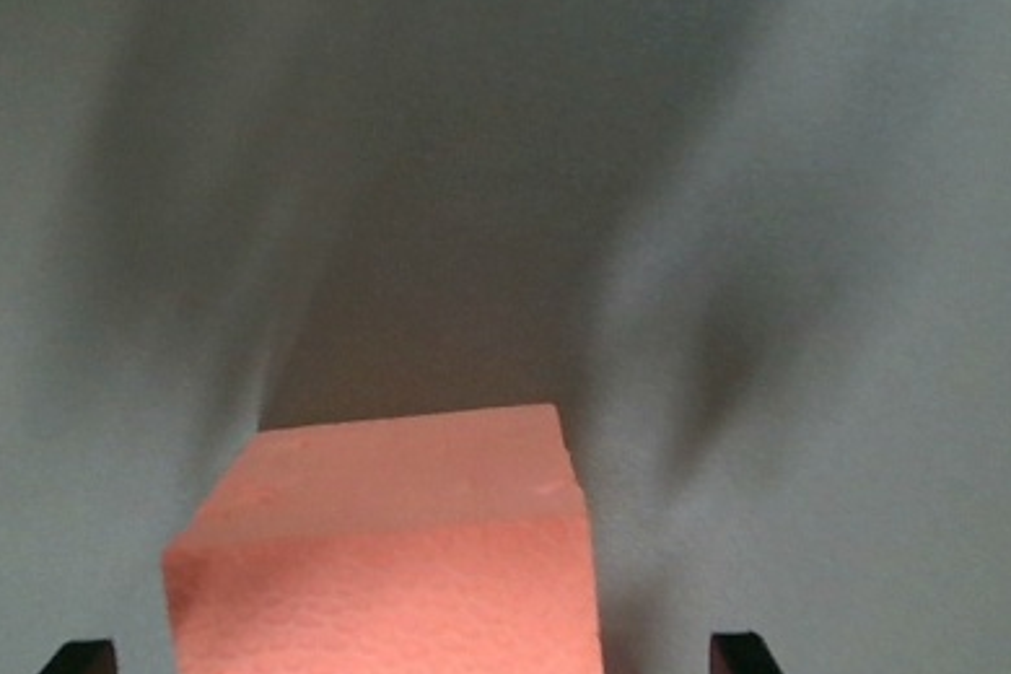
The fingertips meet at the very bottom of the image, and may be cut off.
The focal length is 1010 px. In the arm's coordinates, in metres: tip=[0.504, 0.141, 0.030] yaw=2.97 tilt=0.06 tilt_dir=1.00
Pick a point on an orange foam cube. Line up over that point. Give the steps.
Orange foam cube: at (382, 594)
Going straight down, the gripper lands at: (417, 651)
Offset right in the image ~ -0.002 m
Offset up in the image ~ 0.022 m
Image right, in the arm's axes = (cos(yaw), sin(yaw)) = (cos(2.97), sin(2.97)) = (-0.985, 0.171)
Image up, in the arm's axes = (-sin(yaw), cos(yaw)) = (-0.171, -0.985)
Move = offset right * image right + offset up * image up = -0.002 * (-0.985, 0.171) + 0.022 * (-0.171, -0.985) = (-0.002, -0.022) m
Target = tip + move = (0.504, 0.141) + (-0.002, -0.022) = (0.502, 0.119) m
Distance to move = sqrt((-0.002)**2 + (-0.022)**2) = 0.022 m
Already lined up (within 0.02 m)? 0.022 >= 0.02, so no
